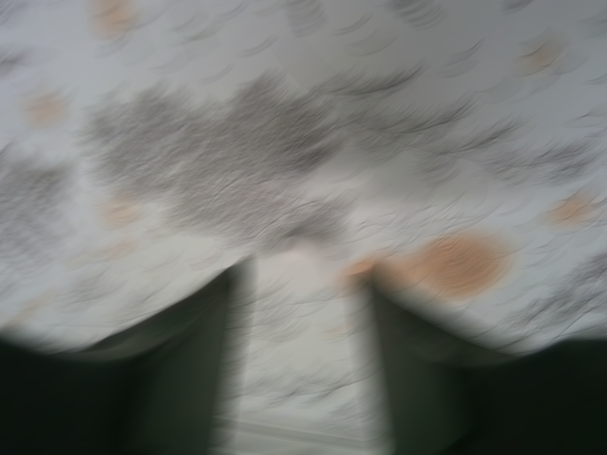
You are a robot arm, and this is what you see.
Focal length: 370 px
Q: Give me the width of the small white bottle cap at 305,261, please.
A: about 29 millimetres
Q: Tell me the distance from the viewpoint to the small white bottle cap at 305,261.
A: about 184 millimetres
